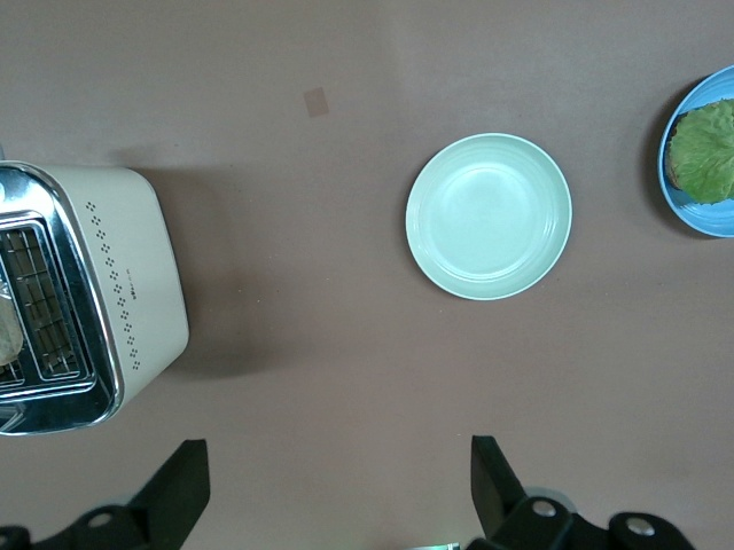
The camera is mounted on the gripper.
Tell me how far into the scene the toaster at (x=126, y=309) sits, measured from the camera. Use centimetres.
43 centimetres

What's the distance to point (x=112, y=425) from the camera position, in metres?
0.62 metres

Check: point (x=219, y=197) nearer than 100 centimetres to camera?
yes

